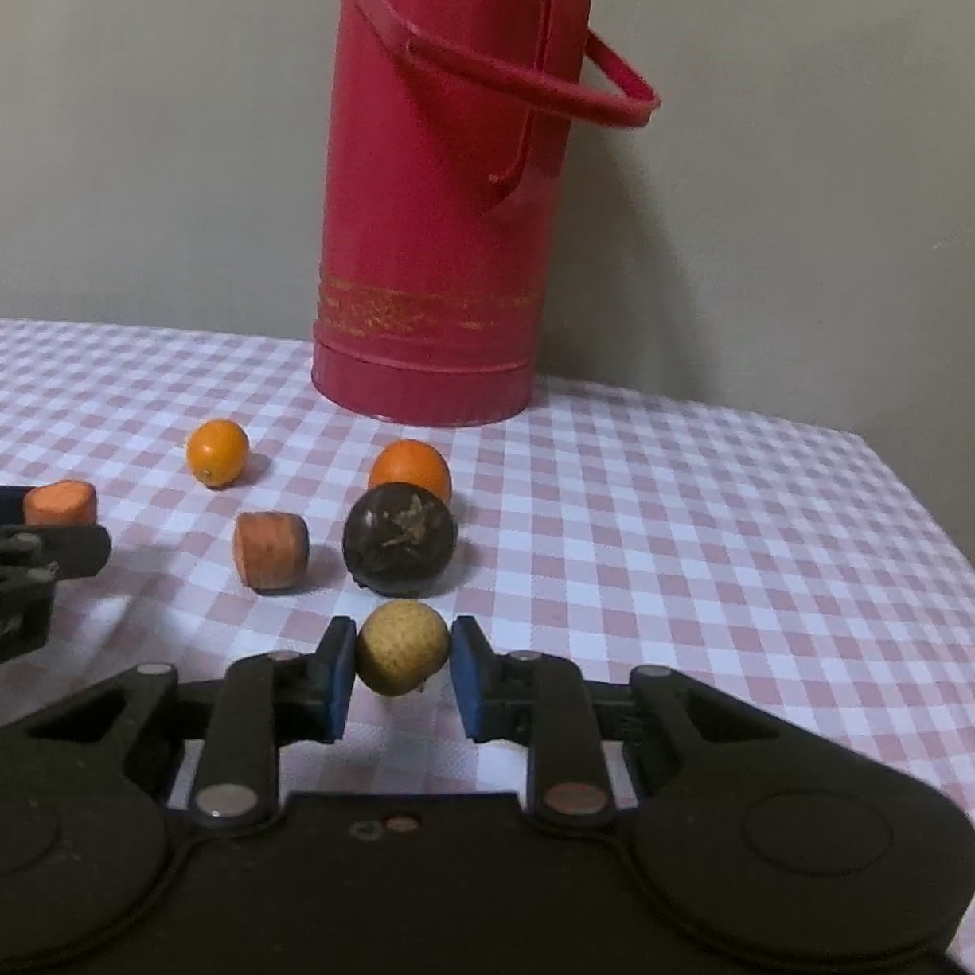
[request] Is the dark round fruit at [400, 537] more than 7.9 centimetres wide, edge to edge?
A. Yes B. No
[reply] B
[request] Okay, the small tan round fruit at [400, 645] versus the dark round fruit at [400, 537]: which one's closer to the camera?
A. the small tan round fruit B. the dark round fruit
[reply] A
